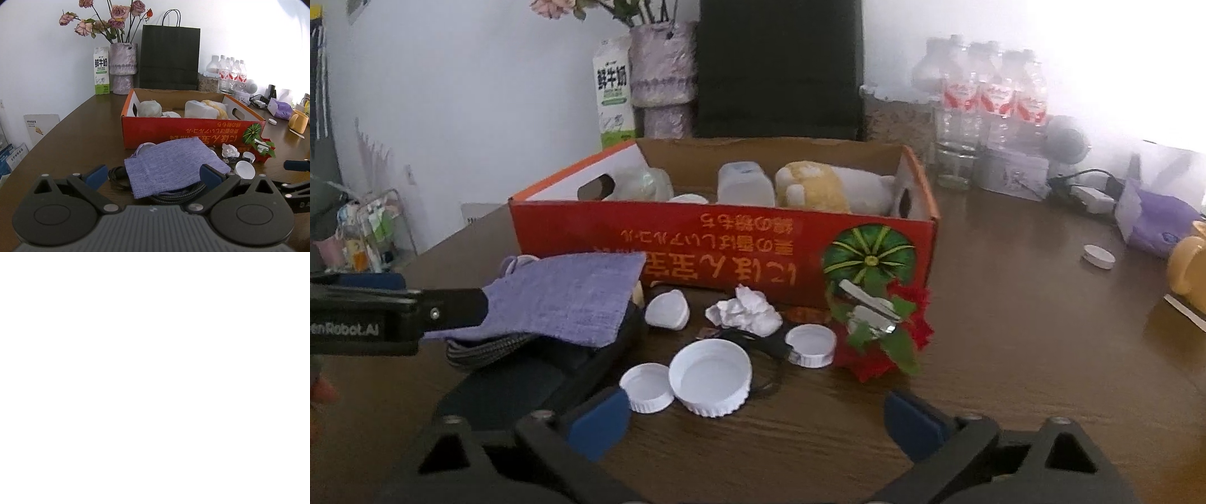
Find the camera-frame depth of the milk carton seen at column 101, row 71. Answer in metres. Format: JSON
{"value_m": 0.602}
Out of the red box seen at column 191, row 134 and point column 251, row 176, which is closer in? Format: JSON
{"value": "point column 251, row 176"}
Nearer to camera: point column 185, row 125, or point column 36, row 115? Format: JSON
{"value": "point column 185, row 125"}
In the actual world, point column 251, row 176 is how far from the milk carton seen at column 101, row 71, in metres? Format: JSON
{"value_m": 0.674}
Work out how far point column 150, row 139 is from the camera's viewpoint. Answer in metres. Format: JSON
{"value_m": 0.271}
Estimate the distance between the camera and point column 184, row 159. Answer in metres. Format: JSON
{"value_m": 0.197}
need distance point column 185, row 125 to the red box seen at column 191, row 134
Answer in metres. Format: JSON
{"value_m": 0.026}
